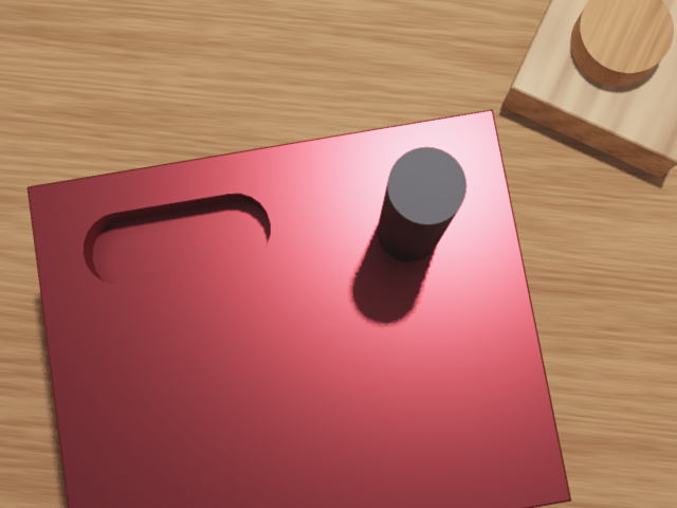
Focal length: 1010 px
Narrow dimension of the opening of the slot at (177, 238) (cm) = 1.8
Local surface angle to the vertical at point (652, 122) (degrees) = 90
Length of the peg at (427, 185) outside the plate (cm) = 5.1
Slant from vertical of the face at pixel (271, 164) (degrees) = 90
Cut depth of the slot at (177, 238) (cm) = 1.0
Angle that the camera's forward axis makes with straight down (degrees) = 9
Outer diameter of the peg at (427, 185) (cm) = 1.6
